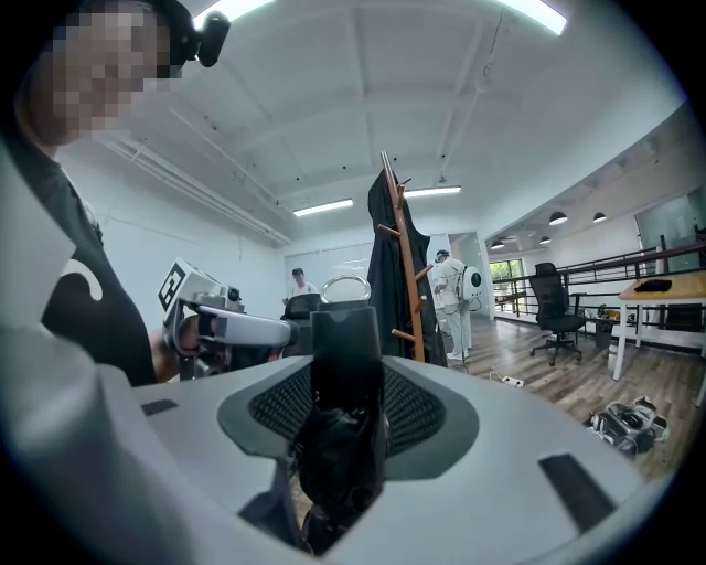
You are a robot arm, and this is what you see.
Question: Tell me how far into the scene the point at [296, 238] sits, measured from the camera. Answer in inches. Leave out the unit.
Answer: 172.9

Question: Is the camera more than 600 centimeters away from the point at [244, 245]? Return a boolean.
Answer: False

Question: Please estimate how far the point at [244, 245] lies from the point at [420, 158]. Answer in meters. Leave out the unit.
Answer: 4.299

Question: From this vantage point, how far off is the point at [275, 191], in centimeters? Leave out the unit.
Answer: 343.7

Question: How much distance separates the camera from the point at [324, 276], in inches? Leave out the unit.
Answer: 164.0

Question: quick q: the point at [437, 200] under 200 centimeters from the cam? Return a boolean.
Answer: False

